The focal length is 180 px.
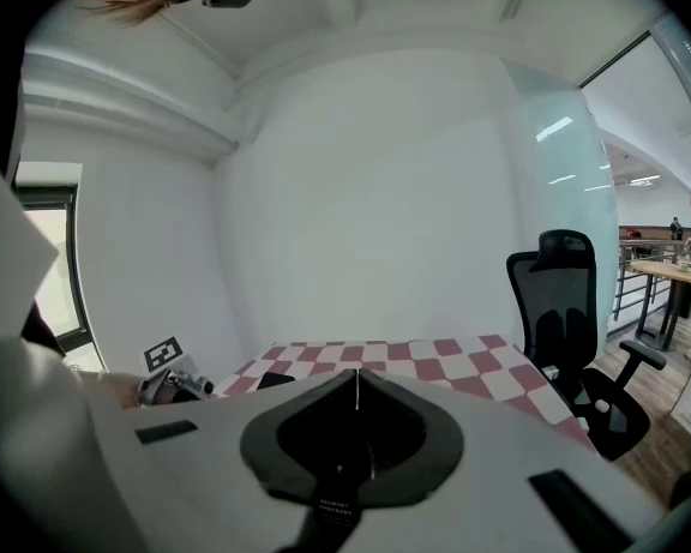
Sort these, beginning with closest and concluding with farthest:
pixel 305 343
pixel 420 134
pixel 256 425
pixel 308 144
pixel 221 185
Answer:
1. pixel 256 425
2. pixel 305 343
3. pixel 420 134
4. pixel 308 144
5. pixel 221 185

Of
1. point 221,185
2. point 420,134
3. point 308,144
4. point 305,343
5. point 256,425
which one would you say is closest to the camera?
point 256,425

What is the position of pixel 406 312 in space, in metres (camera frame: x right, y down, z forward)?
(0.355, 0.212, 1.025)

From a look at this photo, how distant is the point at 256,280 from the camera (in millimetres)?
1310

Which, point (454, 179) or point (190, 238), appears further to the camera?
point (190, 238)

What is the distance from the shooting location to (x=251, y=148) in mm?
1137

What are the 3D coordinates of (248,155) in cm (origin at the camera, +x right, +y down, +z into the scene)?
(-73.1, -90.4, 115.2)

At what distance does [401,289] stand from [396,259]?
0.175 meters

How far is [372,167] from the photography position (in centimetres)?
93.1

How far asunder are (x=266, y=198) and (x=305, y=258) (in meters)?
0.509

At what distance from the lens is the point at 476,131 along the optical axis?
0.708 metres

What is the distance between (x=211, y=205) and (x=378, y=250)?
1.430 meters

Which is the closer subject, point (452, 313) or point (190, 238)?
point (452, 313)

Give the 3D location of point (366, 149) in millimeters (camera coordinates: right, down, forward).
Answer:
(110, -727, 920)

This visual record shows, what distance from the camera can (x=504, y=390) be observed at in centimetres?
24.7

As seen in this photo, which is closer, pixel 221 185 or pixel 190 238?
pixel 190 238

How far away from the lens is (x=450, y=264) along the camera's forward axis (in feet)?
2.968

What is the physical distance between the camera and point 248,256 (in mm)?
1293

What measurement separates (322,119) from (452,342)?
53.83 inches

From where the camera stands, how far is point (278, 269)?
1.230m

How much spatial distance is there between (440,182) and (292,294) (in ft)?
3.747

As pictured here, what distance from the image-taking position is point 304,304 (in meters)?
1.221

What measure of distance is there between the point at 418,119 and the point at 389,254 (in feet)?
2.645
